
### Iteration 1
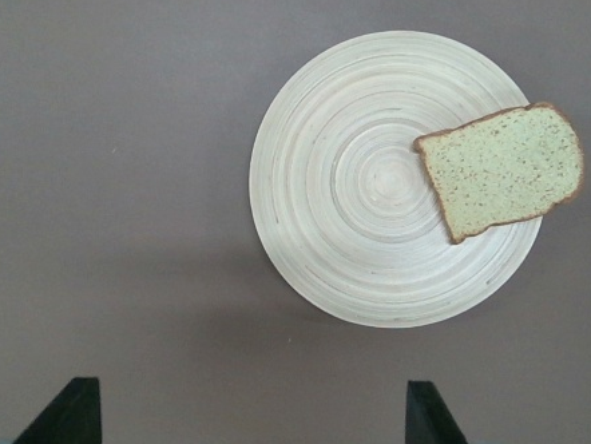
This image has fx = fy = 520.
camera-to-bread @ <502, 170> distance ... 0.506 m
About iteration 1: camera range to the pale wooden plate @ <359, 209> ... 0.549 m

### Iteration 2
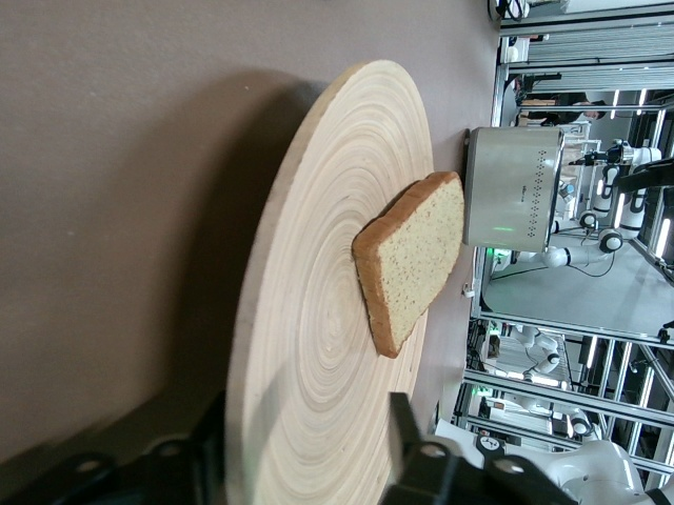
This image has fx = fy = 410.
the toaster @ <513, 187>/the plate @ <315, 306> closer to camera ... the plate
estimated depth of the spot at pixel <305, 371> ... 0.202 m
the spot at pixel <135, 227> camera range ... 0.127 m
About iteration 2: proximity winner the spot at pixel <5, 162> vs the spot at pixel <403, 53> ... the spot at pixel <5, 162>
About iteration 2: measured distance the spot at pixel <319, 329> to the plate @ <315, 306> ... 0.017 m
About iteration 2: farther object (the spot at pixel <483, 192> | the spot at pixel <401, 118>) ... the spot at pixel <483, 192>
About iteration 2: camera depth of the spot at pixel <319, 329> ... 0.218 m
